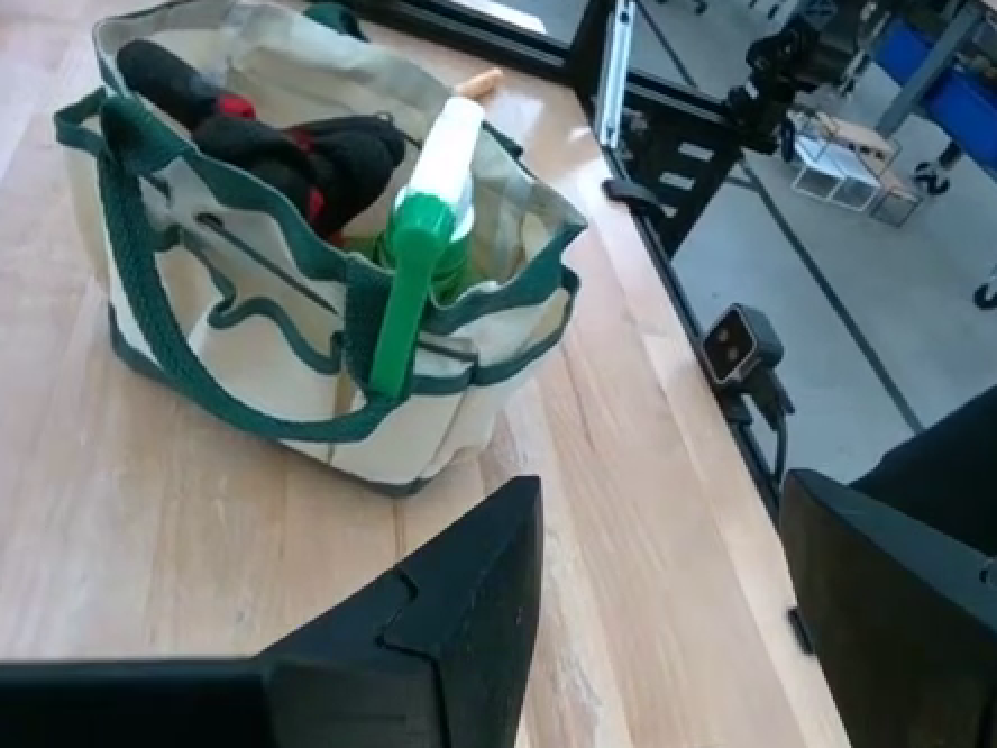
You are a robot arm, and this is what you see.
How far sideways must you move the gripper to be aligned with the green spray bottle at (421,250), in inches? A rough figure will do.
That's 2 in left.
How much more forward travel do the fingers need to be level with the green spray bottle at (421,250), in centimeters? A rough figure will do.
Close to 10 cm.
